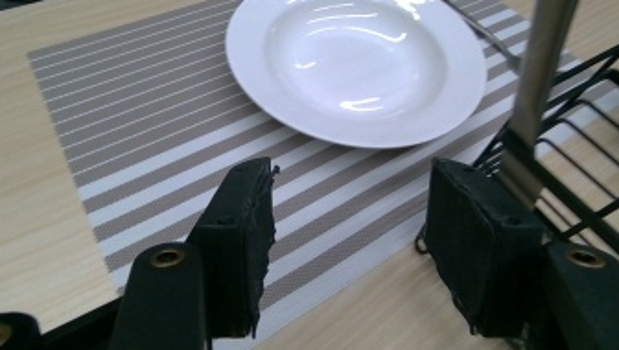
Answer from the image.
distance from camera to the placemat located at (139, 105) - 0.315 meters.
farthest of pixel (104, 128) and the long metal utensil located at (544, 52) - Pixel (104, 128).
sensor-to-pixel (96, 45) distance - 0.347 meters.
